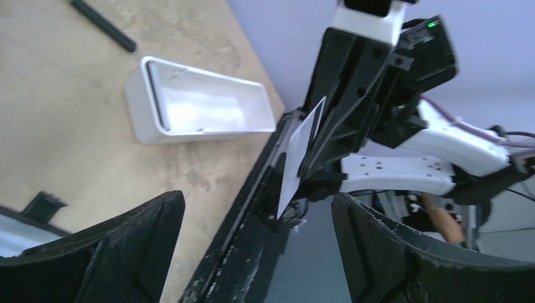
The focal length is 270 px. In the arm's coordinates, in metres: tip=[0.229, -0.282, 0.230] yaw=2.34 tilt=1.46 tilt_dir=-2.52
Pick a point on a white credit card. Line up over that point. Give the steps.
White credit card: at (298, 144)
Spot straight below the gripper: (79, 249)
Gap right in the picture ≈ 0.043 m
Gap up in the picture ≈ 0.056 m
Picture right, in the arm's axes = (cos(yaw), sin(yaw)) = (cos(2.34), sin(2.34)) = (-0.696, 0.718)
Picture up, in the arm's axes = (-sin(yaw), cos(yaw)) = (-0.718, -0.696)
Move = gap right * picture right + gap up * picture up = 0.043 * (-0.696, 0.718) + 0.056 * (-0.718, -0.696) = (-0.070, -0.008) m
New position = tip + move = (0.229, -0.282) + (-0.070, -0.008) = (0.159, -0.290) m
Length of the move = sqrt((-0.070)^2 + (-0.008)^2) = 0.070 m
Lined up before the move (within 0.02 m)? 0.070 >= 0.02, so no
